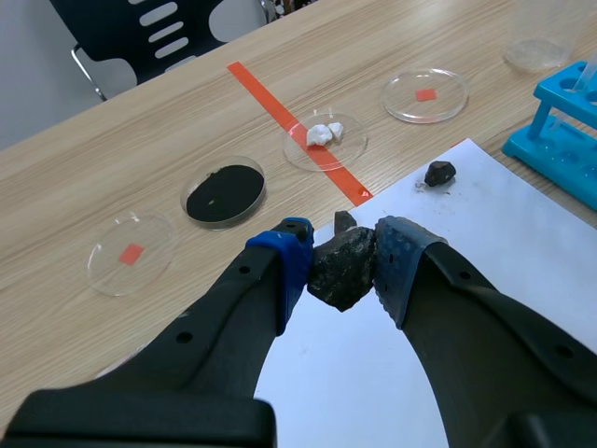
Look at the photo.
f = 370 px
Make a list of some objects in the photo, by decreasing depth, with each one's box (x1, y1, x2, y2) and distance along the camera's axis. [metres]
- black chair: [50, 0, 275, 101]; 1.040 m
- clear petri dish: [382, 68, 469, 123]; 0.415 m
- white rock: [328, 122, 343, 143]; 0.393 m
- white rock: [307, 124, 333, 146]; 0.391 m
- clear petri dish: [283, 108, 368, 172]; 0.387 m
- clear plastic cup: [505, 0, 595, 71]; 0.386 m
- petri dish with black powder: [181, 156, 266, 230]; 0.381 m
- clear petri dish: [87, 212, 176, 296]; 0.364 m
- orange tape strip: [119, 244, 145, 266]; 0.360 m
- orange tape strip: [228, 62, 373, 206]; 0.354 m
- small black rock: [424, 161, 456, 187]; 0.327 m
- blue test tube rack: [503, 62, 597, 210]; 0.313 m
- white paper sheet: [256, 140, 597, 448]; 0.259 m

